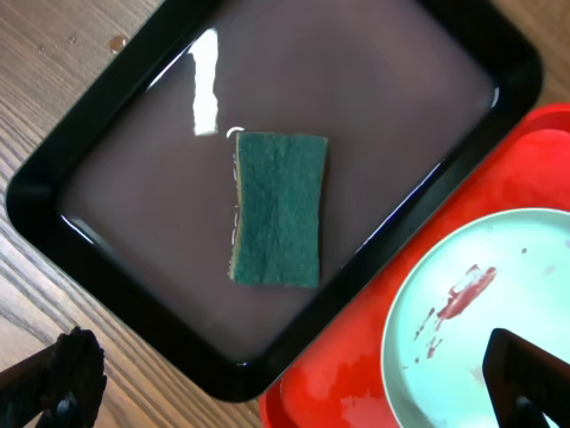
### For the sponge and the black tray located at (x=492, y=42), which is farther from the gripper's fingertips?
the black tray

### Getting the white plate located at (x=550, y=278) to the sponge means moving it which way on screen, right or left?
left

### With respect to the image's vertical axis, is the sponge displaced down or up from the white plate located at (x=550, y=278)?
up

